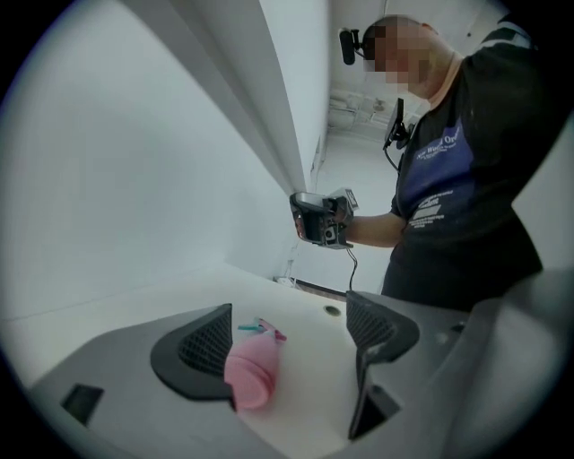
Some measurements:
camera proximity pixel x=291, y=115 vs pixel x=308, y=328: Pixel x=308, y=328.
d(pixel x=199, y=259, pixel x=308, y=328): 17.0 inches.
more remote of pixel x=200, y=237 and pixel x=326, y=139: Pixel x=326, y=139.
measured depth of pixel x=343, y=218: 12.1 inches.
distance from camera to pixel x=217, y=243: 20.9 inches.
sensor-to-pixel x=199, y=259 distance: 17.4 inches.
